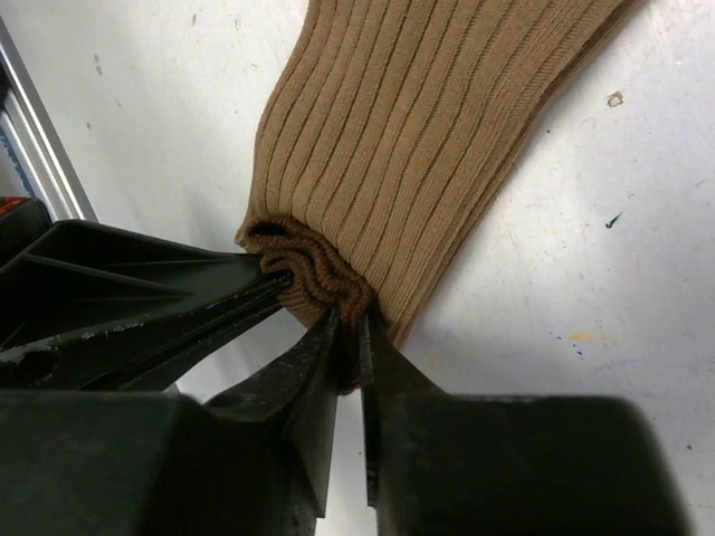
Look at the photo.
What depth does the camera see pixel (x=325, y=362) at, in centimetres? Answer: 11.0 cm
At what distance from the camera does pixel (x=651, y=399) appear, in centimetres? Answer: 10.5 cm
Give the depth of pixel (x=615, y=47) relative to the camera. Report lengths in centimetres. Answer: 8.6 cm
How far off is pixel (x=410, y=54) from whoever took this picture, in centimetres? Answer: 10.8 cm
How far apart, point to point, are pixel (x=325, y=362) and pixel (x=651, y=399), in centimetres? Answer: 8.0 cm
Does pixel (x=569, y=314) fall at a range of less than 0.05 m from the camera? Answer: nope
